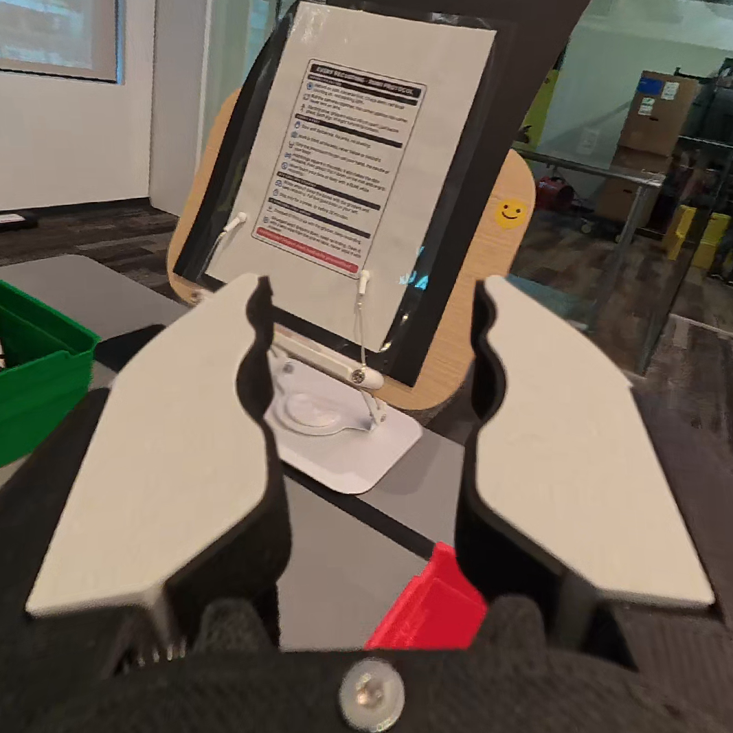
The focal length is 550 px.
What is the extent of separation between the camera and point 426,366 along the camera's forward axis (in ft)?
1.519

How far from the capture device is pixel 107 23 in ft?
9.785

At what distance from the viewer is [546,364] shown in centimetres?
9.7

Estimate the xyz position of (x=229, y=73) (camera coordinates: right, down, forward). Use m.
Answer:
(-0.877, -1.901, 3.390)

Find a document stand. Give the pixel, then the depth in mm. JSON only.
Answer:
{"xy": [362, 163], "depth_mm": 481}

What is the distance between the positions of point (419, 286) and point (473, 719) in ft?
1.395

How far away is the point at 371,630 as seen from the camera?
0.433 metres

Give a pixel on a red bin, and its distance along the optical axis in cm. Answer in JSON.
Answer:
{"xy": [433, 606], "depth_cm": 38.2}

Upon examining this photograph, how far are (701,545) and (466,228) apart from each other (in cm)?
40.2

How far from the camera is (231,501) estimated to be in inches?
2.98

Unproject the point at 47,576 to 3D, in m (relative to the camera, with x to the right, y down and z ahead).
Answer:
(-0.037, 0.024, 0.068)

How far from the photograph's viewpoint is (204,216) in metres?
0.559

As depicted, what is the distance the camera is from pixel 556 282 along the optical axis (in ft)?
12.880

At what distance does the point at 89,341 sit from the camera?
516 mm

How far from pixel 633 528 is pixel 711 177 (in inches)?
229.86
